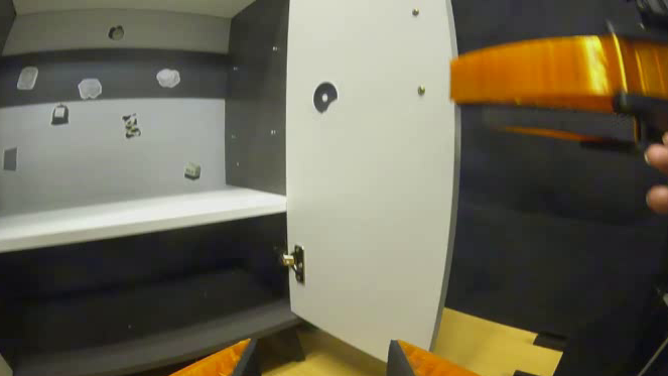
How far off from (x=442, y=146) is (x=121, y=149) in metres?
0.548

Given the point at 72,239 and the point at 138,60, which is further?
the point at 138,60

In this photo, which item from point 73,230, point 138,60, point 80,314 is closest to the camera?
point 73,230

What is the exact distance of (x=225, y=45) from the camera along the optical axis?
2.031ft

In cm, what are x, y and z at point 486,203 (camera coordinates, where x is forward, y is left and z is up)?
(94.6, -48.6, -4.9)

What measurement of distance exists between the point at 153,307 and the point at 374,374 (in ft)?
1.321

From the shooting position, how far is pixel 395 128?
0.302 m

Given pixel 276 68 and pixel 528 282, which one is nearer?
pixel 276 68

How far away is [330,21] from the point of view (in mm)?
353

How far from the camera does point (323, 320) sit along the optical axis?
0.410 m

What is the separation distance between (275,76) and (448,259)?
393 mm

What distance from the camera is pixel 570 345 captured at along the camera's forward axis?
34.18 inches

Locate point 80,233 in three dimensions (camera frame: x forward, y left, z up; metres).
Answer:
(0.255, 0.263, -0.048)

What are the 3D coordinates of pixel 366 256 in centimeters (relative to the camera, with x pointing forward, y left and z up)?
(34.5, -3.6, -8.5)

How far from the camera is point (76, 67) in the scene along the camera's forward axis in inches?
16.18

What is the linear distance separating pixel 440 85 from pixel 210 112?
1.677 feet

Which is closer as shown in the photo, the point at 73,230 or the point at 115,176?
the point at 73,230

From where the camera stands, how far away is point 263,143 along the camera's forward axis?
20.37 inches

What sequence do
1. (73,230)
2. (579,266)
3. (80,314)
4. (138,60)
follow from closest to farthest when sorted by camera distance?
(73,230) < (80,314) < (138,60) < (579,266)

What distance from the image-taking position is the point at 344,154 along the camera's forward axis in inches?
13.98

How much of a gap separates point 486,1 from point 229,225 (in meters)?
1.287

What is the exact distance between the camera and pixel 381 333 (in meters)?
0.335

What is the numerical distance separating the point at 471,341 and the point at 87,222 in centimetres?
68.6
